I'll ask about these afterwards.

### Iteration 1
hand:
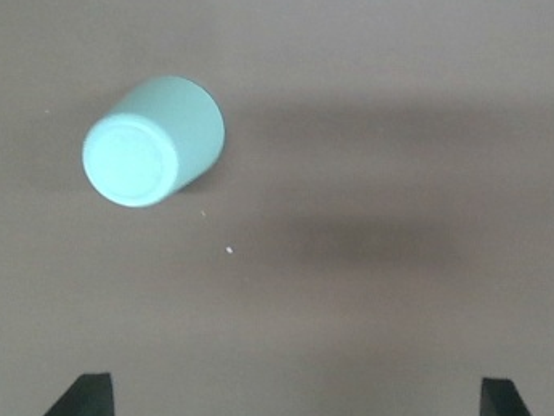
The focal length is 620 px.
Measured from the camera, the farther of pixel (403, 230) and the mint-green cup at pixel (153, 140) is pixel (403, 230).
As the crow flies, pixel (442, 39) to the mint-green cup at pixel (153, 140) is 20 centimetres.

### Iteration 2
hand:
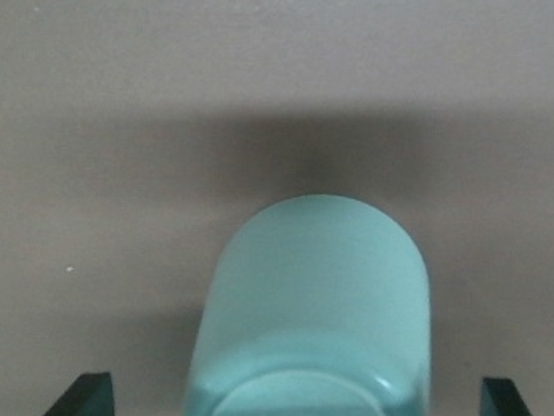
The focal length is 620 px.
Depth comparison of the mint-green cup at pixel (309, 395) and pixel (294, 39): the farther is pixel (294, 39).
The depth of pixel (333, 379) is 13 centimetres.
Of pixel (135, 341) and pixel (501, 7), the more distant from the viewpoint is pixel (135, 341).

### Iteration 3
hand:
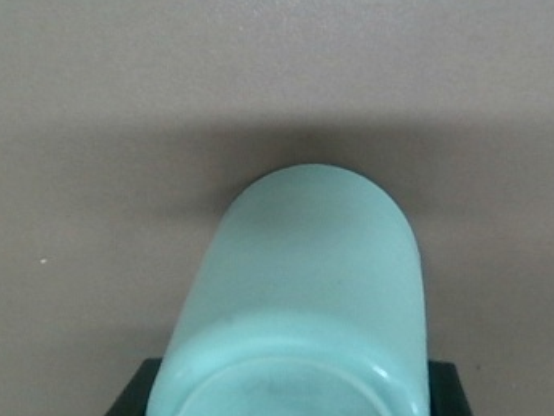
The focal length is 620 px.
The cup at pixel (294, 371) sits 12 centimetres from the camera.
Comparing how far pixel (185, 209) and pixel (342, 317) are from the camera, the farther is pixel (185, 209).

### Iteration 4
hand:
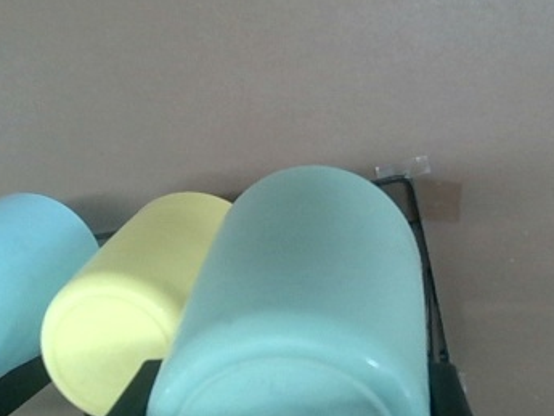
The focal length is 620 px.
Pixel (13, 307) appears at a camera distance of 26 centimetres.

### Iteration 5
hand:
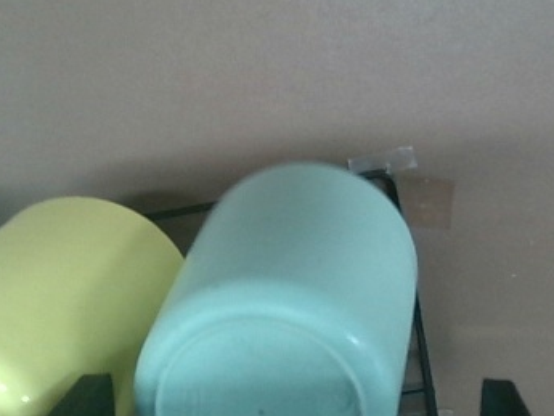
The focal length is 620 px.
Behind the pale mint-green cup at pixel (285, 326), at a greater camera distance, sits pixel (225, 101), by 14 centimetres.
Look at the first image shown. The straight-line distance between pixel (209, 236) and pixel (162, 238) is 3 centimetres.
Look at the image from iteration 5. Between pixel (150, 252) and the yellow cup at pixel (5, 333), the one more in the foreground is the yellow cup at pixel (5, 333).
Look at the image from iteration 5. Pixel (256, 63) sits 28 centimetres from the camera.
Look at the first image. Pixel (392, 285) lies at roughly 47 centimetres from the camera.
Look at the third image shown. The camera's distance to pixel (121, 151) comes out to 20 centimetres.
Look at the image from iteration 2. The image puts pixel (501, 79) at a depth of 19 centimetres.
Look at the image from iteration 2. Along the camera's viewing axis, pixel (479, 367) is 22 centimetres out.
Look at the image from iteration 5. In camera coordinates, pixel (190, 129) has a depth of 29 centimetres.
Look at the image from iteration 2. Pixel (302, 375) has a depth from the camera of 13 centimetres.
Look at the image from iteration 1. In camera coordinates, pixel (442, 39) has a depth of 40 centimetres.
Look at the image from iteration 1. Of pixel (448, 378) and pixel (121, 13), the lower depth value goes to pixel (121, 13).
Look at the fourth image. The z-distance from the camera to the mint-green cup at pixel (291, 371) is 12 centimetres.
